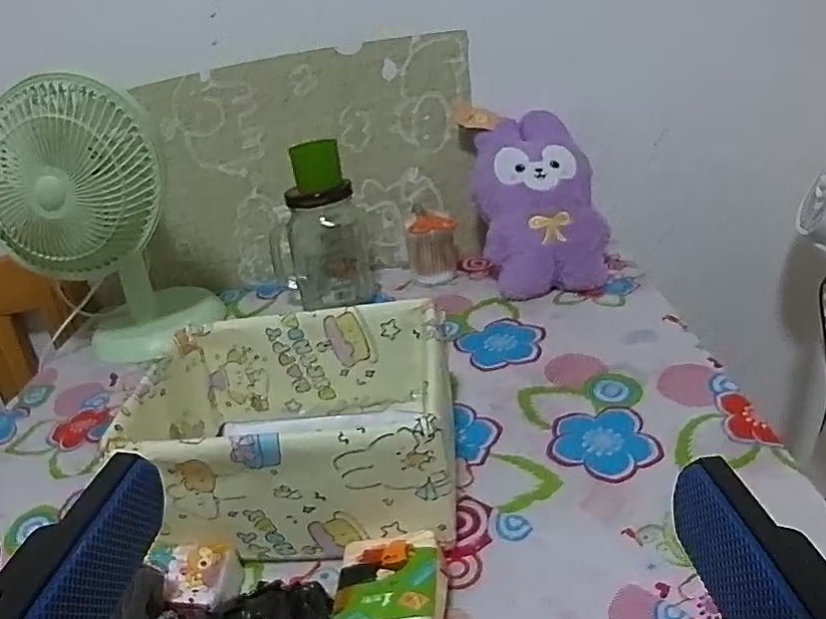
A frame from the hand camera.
Quick one: tapping the green desk fan to move it nearer the green cap near <318, 170>. left or right side, as seen in the image?
Left
Measuring how far the purple plush rabbit is from the green desk fan, with the tape's end hooked on the purple plush rabbit, which way does the tape run across the photo: left or right?
Left
If you traced a finger across the picture starting from its left side, would it hit the green cap near <318, 170> after the purple plush rabbit?
No
